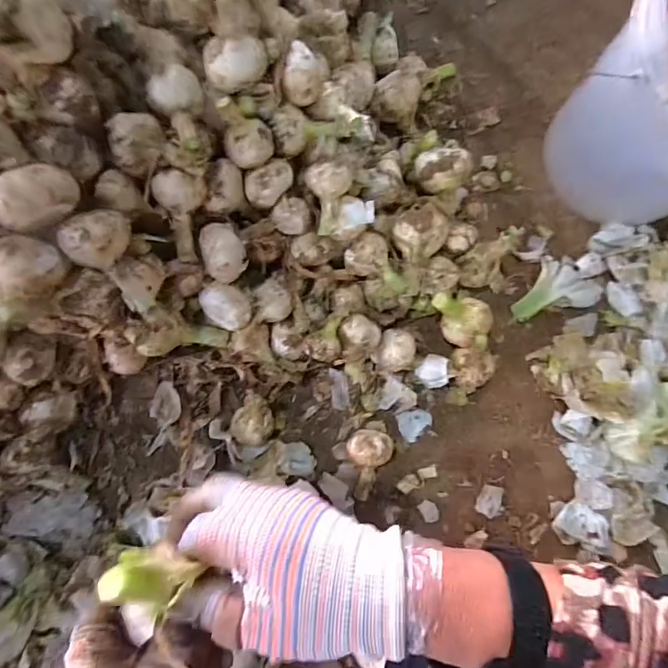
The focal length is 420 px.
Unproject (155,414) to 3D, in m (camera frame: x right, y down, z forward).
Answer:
(-0.209, 0.094, 0.491)

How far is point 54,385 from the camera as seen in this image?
0.448m

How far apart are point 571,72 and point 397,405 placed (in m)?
0.556

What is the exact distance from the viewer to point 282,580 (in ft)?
0.701

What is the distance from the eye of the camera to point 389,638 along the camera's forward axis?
215 millimetres

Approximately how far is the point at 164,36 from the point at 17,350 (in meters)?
0.322

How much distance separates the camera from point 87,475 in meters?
0.489

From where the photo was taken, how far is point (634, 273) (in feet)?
1.826

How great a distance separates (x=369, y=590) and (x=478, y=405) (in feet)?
1.221

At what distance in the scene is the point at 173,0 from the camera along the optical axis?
15.15 inches

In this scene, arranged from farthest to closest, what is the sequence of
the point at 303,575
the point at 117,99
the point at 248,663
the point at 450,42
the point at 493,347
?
the point at 450,42
the point at 493,347
the point at 248,663
the point at 117,99
the point at 303,575

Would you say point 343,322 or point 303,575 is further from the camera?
point 343,322

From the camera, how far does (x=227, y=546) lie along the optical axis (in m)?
0.223

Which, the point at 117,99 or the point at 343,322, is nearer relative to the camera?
the point at 117,99

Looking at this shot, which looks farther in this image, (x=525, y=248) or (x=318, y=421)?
(x=525, y=248)

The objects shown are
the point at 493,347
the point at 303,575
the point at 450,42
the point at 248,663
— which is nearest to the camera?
the point at 303,575

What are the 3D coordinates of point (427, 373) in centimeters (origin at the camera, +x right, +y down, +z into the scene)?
(11.7, 4.9, 52.4)

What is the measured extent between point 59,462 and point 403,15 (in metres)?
0.779

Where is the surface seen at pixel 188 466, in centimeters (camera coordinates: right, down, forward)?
(-16.1, 14.6, 46.2)

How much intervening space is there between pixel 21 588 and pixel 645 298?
80.3 centimetres

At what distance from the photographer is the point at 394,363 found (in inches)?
19.91

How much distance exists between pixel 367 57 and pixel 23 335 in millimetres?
547

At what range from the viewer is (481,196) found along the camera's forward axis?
0.600 m
